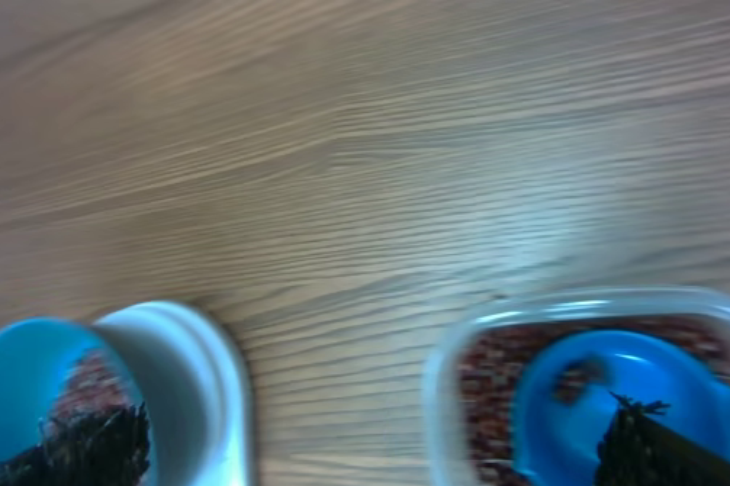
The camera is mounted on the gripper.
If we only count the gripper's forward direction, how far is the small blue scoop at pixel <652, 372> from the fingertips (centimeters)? 11.4 cm
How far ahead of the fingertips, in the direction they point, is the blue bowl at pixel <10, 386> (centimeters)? 17.8 cm
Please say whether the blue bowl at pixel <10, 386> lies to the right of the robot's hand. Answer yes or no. No
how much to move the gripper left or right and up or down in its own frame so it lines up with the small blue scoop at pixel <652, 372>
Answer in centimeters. 13.3 cm to the right, then 7.4 cm down
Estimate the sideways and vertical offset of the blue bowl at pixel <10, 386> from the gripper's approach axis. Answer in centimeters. 25.2 cm to the left, then 13.9 cm down
